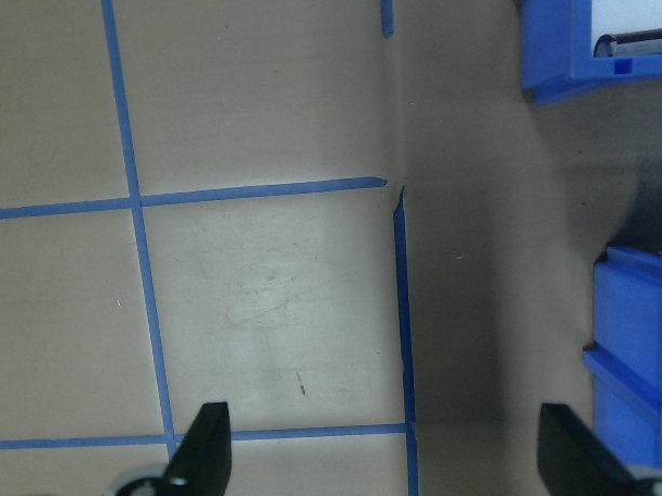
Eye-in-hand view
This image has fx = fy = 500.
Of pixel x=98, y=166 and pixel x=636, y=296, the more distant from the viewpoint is pixel x=98, y=166.
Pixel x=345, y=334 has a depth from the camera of 0.47 meters.
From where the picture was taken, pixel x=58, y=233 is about 0.48 meters away.
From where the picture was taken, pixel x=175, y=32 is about 0.44 meters away.
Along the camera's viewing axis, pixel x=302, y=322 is 0.48 meters out.
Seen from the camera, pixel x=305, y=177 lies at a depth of 0.46 meters.
